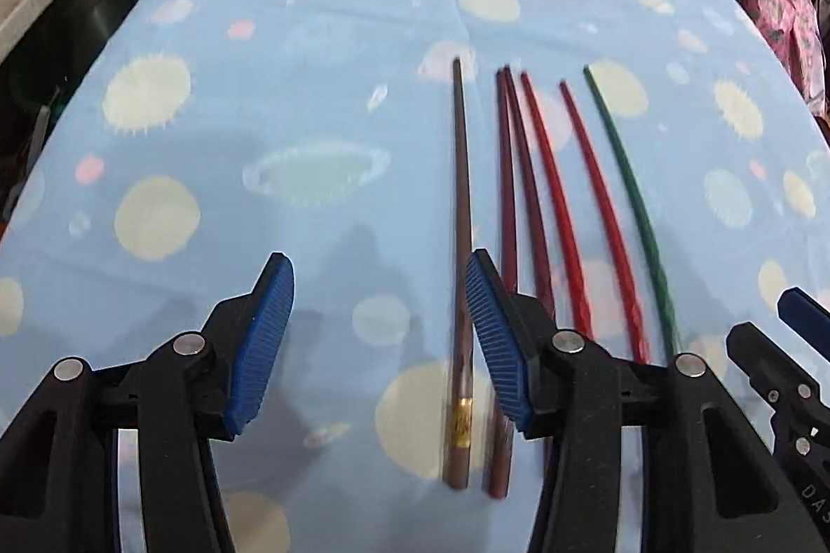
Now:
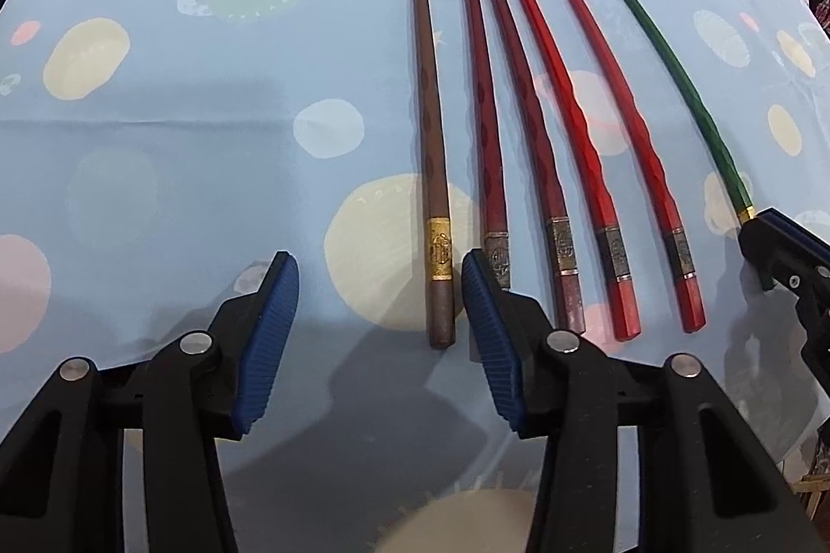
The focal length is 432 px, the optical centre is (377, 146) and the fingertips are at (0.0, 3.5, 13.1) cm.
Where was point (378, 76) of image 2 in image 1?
[423, 273]
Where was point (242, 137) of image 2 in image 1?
[307, 324]
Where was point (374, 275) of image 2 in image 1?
[413, 440]
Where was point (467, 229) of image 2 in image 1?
[485, 404]
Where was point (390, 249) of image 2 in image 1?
[425, 421]
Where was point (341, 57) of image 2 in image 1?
[392, 253]
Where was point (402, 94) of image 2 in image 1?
[442, 291]
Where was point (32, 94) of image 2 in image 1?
[105, 244]
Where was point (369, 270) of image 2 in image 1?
[409, 436]
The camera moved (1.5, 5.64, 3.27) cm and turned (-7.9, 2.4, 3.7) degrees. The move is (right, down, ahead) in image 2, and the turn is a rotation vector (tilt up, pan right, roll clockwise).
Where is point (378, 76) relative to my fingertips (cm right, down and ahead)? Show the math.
Match in image 1: (423, 273)
Lens distortion: small
With the camera's turn undone = (423, 273) rotated by (7.9, -2.4, -3.7) degrees = (410, 208)
Parallax in y = 208 - 76 = 132 px
Pixels from centre = 208 - 146 = 62 px
Depth = (focal length × move down - pixels from centre × move ahead) / parallax = (432 × 5.64 - 62 × 3.27) / 132 = (2436.48 - 202.74) / 132 = 2233.74 / 132 = 16.9 cm
Right of the camera = (x - centre x) × depth / focal length = (378 - 377) × 16.9 / 432 = 0.0 cm
Down from the camera = (y - centre y) × depth / focal length = (76 - 146) × 16.9 / 432 = -2.7 cm
Offset = (right, down, depth) - fingertips = (0.0, -2.7, 16.9) - (0.0, 3.5, 13.1) = (0.0, -6.2, 3.8) cm
Between the fingers? no
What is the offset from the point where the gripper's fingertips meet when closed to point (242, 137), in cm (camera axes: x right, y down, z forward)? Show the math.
Match in image 1: (307, 324)
Lens distortion: too large to triangulate
Depth ≈ 14.6 cm
Right of the camera = (x - centre x) × depth / focal length = (242 - 377) × 14.6 / 432 = -4.6 cm
Down from the camera = (y - centre y) × depth / focal length = (137 - 146) × 14.6 / 432 = -0.3 cm
Offset = (right, down, depth) - fingertips = (-4.6, -0.3, 14.6) - (0.0, 3.5, 13.1) = (-4.6, -3.8, 1.5) cm
Between the fingers? no
